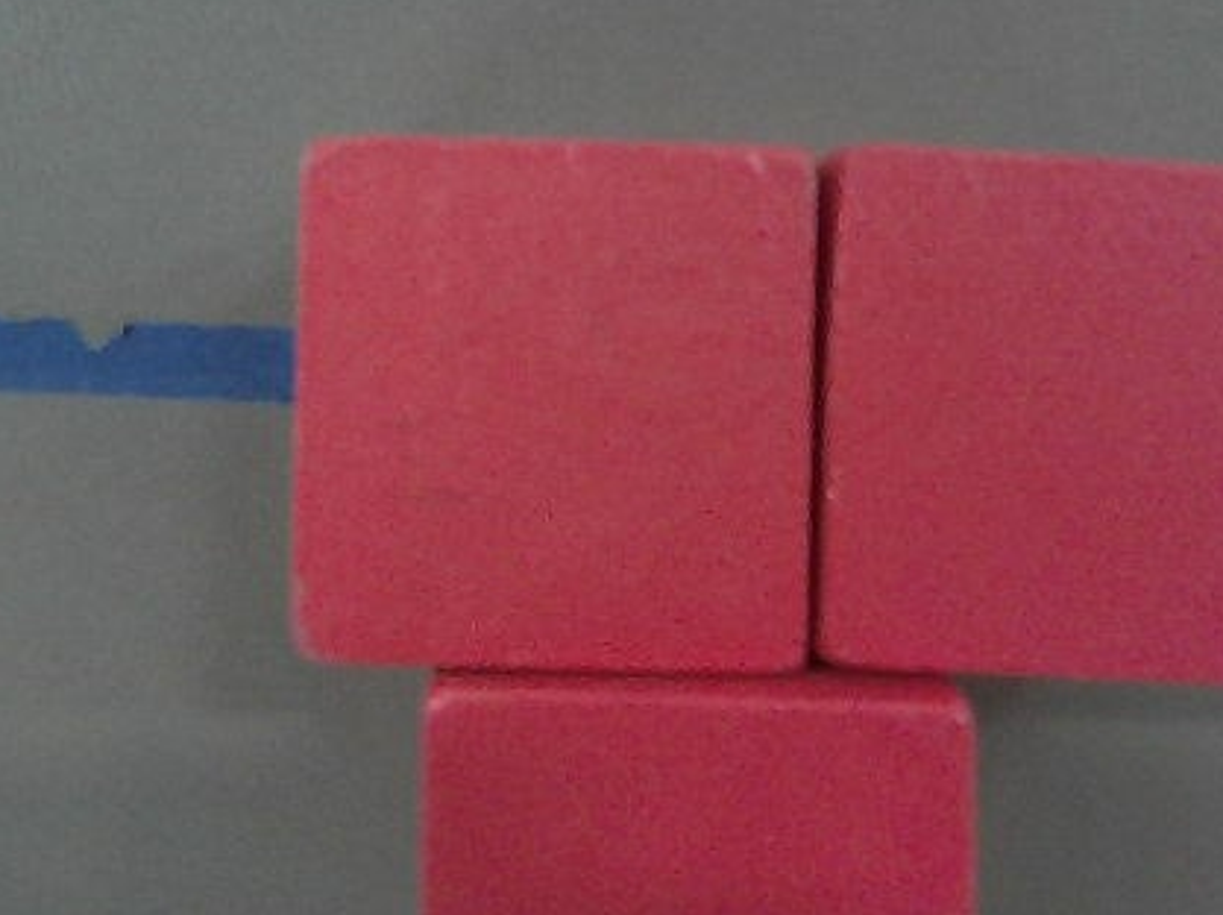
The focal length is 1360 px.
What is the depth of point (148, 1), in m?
0.179
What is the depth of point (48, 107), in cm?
17.9
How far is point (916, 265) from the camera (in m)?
0.131
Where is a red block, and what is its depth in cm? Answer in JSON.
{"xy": [1086, 353], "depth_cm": 13.2}
